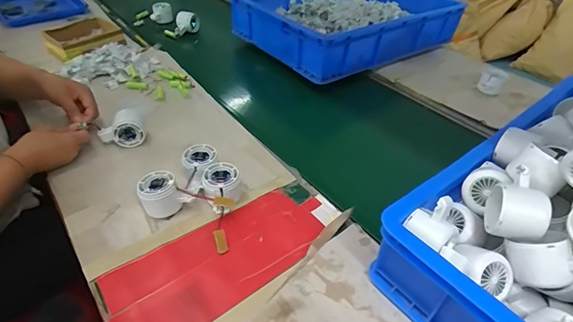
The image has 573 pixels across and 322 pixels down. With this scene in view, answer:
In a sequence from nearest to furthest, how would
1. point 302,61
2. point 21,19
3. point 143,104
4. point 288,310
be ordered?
point 288,310, point 143,104, point 302,61, point 21,19

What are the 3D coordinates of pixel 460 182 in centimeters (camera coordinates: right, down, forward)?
(22.4, 2.8, 44.9)

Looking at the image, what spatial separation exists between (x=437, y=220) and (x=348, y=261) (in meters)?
0.145

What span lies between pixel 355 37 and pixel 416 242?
1.848 feet

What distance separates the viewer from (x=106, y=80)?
2.751 ft

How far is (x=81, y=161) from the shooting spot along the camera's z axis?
2.019 feet

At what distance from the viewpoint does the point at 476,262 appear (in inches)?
14.39

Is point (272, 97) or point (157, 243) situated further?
point (272, 97)

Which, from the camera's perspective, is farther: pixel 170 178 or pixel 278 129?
pixel 278 129

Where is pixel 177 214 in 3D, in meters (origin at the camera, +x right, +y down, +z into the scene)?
(-0.169, 0.083, 0.538)

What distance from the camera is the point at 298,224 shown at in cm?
53.3

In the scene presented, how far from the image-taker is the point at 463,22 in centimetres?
241.2

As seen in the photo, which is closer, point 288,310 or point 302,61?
point 288,310

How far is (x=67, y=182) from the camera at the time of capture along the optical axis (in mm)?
591

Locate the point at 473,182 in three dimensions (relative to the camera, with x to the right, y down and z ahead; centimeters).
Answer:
(23.2, 2.7, 43.0)

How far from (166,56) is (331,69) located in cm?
43.5

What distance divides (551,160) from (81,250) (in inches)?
23.85

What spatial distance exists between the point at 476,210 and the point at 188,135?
1.711 ft

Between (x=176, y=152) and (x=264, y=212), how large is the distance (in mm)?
221

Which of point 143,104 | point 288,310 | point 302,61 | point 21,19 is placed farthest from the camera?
point 21,19

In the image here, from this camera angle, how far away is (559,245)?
1.137 feet

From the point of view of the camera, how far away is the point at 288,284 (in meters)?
0.456

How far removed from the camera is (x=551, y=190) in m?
0.397
